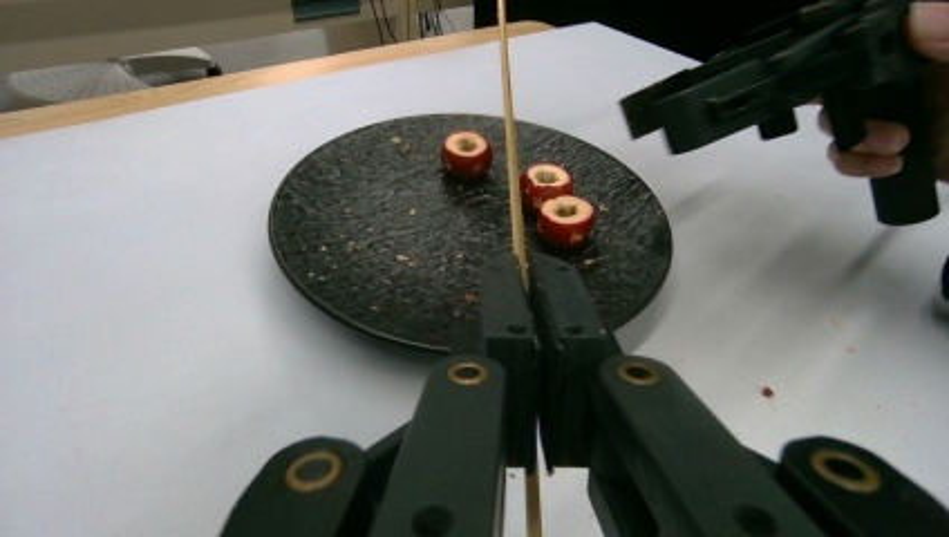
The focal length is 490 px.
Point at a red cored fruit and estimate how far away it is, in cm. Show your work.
Pixel: (466, 151)
Edges: (442, 154), (491, 154)
Apparent size = 491 - 442 = 49 px
Physical size ~ 2.9 cm
Distance from the camera = focal length * physical size / apparent size = 490 * 2.9 / 49 = 29.0 cm
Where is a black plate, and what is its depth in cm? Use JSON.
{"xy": [386, 229], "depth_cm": 25.5}
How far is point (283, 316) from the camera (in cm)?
22.2
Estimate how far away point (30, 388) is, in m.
0.185
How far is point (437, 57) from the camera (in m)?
0.486
